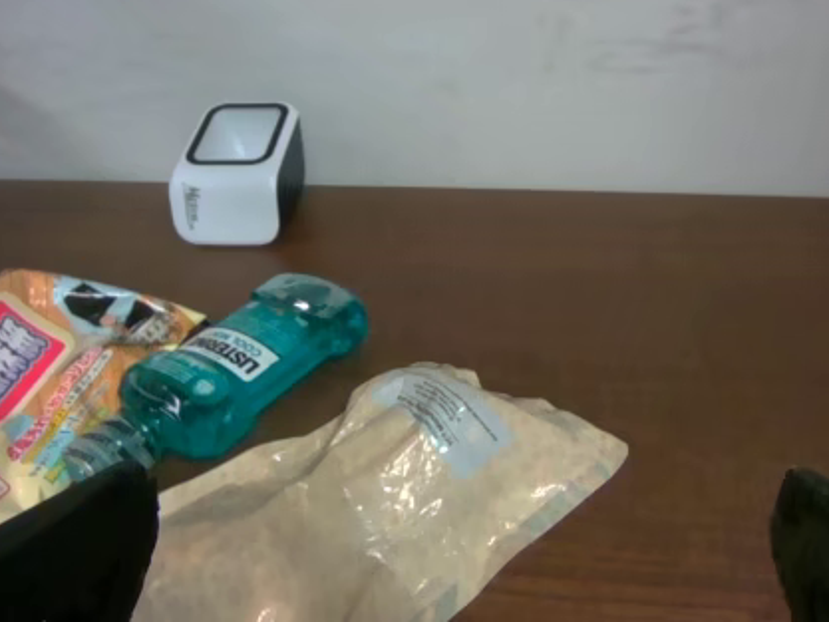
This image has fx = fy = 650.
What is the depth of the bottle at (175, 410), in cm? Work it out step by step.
True size ~ 17.3 cm
Opposite edges: (70, 477), (356, 298)
Size in pixels = sqrt((356 - 70)**2 + (477 - 298)**2) = 337 px
Distance = focal length * true size / size in pixels = 650 * 17.3 / 337 = 33.4 cm
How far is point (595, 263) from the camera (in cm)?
50.1
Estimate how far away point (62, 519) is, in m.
0.074
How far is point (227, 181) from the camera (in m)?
0.507
